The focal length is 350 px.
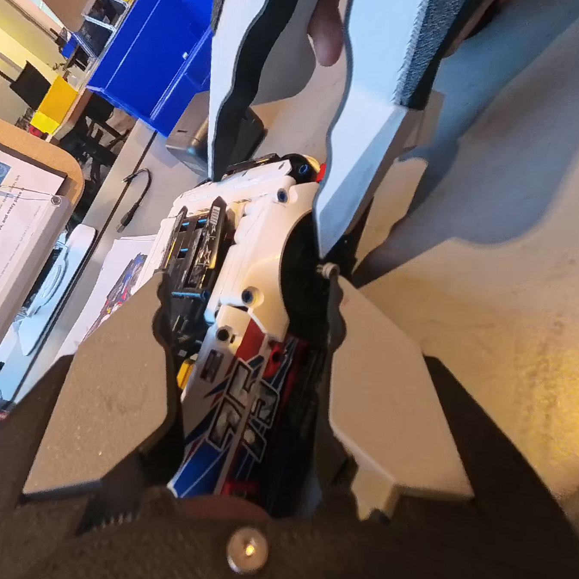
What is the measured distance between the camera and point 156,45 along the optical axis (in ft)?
1.866

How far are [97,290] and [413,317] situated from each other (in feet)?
1.211

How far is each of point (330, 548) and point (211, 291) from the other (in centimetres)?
11.9

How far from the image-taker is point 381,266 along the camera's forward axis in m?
0.169

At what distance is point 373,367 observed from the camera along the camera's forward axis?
89 mm

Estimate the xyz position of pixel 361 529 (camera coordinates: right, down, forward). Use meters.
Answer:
(0.010, 0.036, 0.052)

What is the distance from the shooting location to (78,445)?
0.062m

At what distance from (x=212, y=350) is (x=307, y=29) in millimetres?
157

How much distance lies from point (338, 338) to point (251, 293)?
0.051 m

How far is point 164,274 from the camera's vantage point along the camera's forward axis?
0.124 meters

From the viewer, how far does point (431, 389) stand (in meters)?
0.084

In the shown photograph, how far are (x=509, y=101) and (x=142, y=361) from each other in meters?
0.185

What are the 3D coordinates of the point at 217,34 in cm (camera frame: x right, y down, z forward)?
(-3.3, -11.2, 15.7)

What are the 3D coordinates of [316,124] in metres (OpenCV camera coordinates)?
(0.017, -0.116, 0.257)

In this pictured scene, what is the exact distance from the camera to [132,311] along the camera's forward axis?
4.00 inches

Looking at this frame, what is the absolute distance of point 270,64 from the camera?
0.168 metres

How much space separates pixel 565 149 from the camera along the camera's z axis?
5.64 inches

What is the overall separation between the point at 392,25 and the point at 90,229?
1.862 ft
